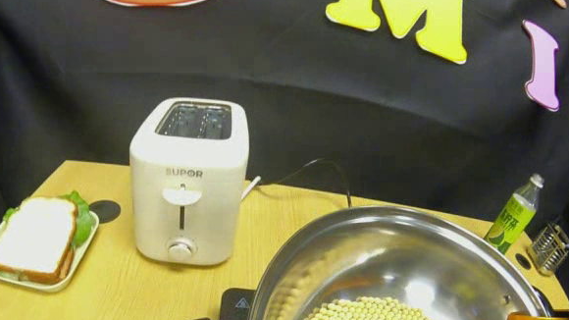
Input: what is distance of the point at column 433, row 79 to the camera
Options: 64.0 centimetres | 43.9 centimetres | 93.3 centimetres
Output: 64.0 centimetres
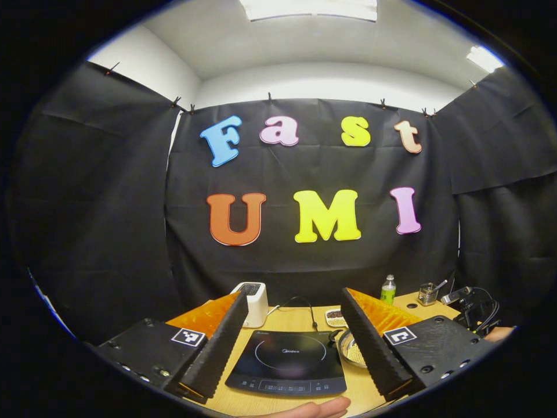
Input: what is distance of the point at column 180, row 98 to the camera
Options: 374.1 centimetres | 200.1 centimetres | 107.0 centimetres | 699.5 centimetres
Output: 107.0 centimetres
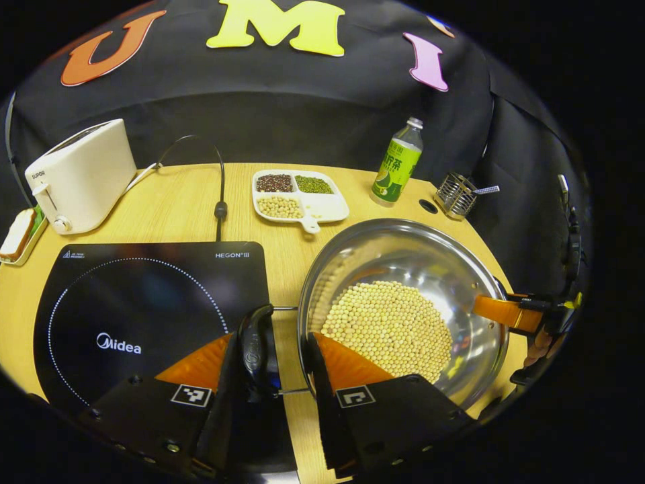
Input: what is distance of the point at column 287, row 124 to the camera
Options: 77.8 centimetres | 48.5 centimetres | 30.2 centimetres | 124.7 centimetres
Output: 48.5 centimetres
